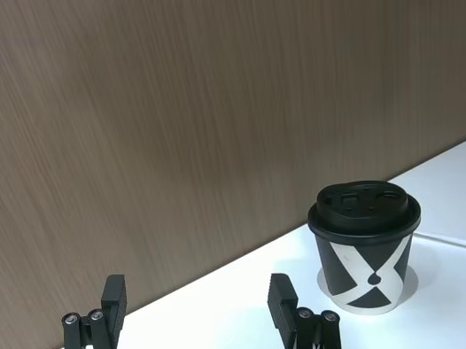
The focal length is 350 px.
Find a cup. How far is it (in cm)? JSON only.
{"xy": [364, 221], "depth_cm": 27.8}
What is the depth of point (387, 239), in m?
0.272
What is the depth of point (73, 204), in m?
0.359
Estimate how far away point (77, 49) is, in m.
0.319
